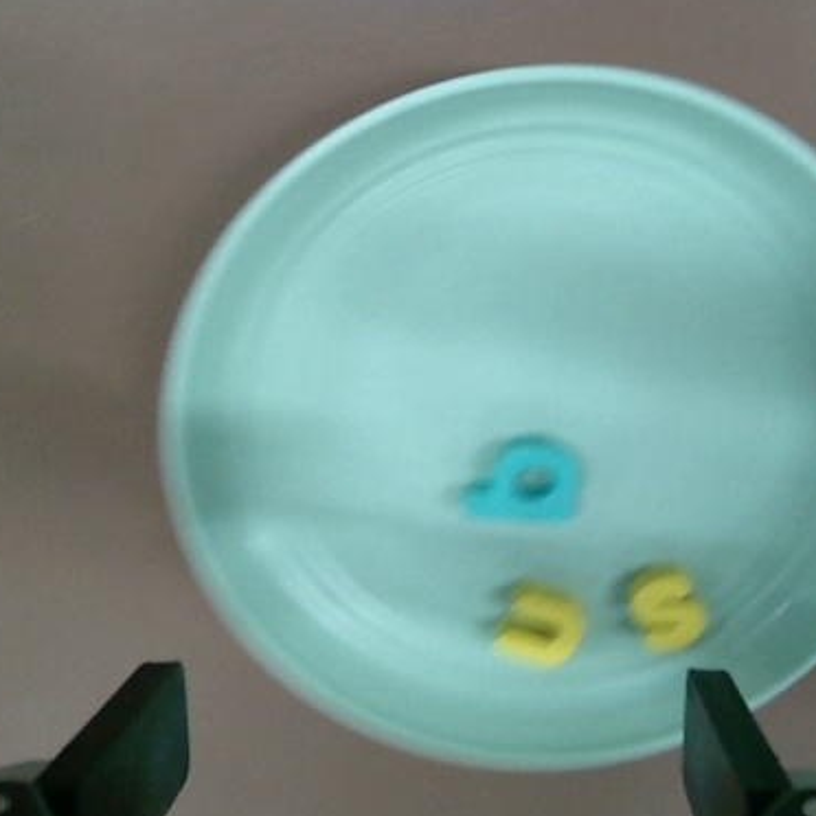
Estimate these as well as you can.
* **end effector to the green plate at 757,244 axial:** 0.062 metres
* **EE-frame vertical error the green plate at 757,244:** up: 0.087 metres
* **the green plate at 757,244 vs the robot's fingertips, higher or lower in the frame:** higher
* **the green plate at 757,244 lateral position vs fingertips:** right: 0.077 metres
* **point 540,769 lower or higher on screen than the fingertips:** lower
